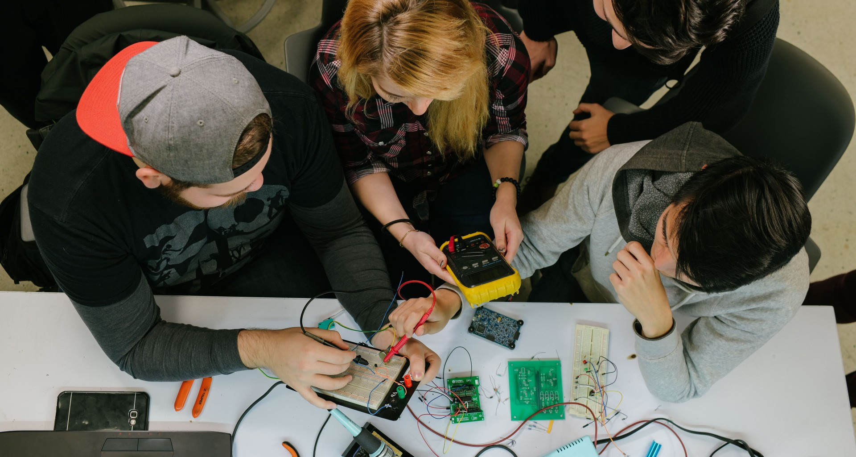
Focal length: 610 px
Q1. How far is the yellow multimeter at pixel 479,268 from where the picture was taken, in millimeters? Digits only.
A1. 975

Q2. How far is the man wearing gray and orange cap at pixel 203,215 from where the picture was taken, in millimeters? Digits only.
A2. 930

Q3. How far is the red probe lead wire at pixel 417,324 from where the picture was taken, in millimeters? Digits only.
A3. 929

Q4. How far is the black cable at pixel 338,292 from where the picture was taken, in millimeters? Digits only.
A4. 1023

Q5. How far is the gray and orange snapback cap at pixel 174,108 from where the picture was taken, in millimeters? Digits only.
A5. 687

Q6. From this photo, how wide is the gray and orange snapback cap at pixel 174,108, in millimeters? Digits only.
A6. 159

